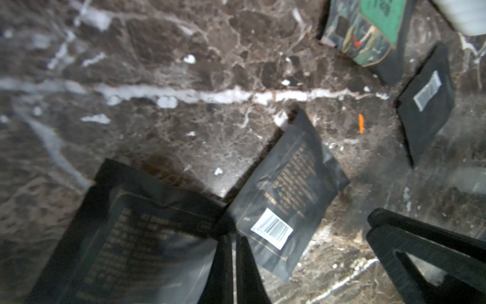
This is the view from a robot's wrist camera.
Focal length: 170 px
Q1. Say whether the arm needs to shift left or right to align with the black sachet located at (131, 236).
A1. left

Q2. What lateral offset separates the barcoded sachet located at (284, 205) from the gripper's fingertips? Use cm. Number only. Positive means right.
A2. +2.9

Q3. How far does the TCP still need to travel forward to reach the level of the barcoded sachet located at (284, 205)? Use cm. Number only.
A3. 2.1

